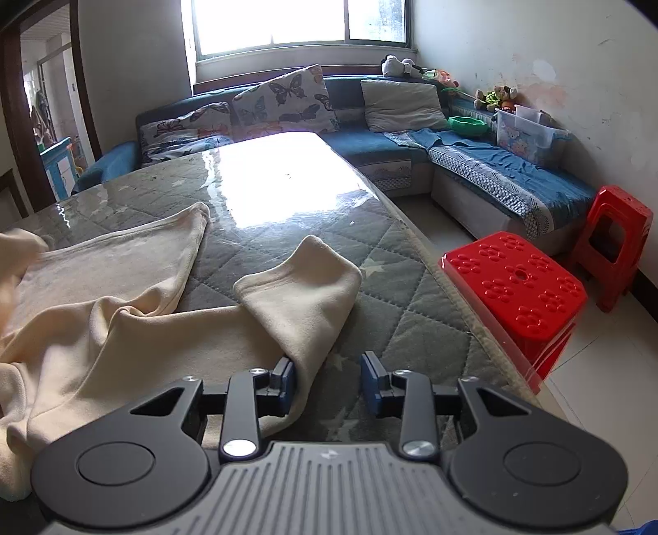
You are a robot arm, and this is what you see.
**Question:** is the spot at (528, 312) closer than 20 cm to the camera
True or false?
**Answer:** false

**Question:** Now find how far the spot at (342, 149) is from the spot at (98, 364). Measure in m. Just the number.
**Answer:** 1.611

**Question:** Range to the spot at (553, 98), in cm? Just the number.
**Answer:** 122.5

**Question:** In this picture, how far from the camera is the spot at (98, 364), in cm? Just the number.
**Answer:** 13.7

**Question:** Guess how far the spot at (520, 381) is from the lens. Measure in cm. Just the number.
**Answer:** 15.6

